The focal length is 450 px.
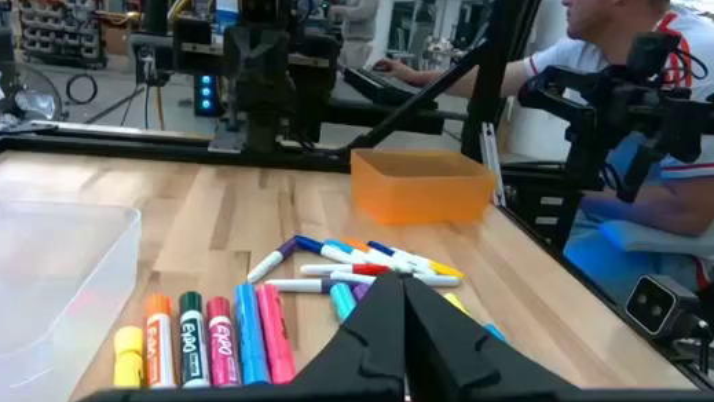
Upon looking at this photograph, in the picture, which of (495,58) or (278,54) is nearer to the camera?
(278,54)

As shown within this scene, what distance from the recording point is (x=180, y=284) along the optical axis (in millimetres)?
412

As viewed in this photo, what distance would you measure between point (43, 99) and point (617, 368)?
14.072 ft

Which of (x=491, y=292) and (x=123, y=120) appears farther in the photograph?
(x=123, y=120)

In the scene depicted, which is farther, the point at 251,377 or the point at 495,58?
the point at 495,58

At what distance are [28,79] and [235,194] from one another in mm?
3967

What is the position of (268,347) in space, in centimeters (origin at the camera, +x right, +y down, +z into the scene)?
(-6.3, 10.6, 31.9)

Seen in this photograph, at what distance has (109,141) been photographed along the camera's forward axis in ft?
2.413

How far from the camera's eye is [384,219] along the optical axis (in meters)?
0.596

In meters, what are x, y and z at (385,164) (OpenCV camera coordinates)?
(0.045, -0.055, 0.686)

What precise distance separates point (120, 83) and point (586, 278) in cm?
452.2

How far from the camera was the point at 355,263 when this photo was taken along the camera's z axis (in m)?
0.477

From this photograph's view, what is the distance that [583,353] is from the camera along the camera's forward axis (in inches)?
15.10

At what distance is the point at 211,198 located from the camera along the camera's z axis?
0.609 m

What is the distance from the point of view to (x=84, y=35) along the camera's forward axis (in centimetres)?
391.8

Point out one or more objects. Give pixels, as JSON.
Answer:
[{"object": "person", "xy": [709, 142]}]

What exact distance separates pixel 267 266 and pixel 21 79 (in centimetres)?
416.0

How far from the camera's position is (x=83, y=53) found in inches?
156.00
